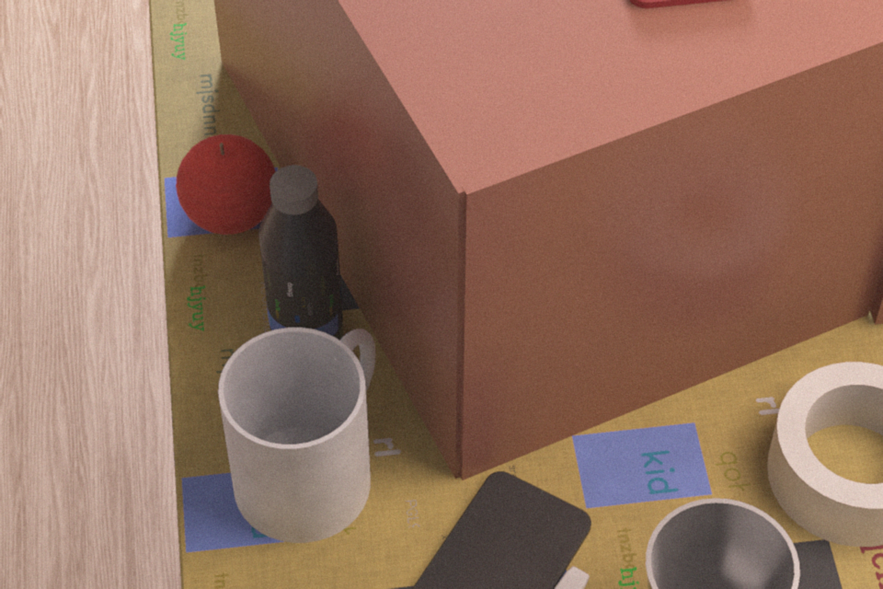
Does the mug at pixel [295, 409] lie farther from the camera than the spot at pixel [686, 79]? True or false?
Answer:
True
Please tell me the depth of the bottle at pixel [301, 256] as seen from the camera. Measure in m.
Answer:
1.28m
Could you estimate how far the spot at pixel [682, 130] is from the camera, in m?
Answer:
1.13m
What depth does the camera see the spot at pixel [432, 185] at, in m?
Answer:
1.12m
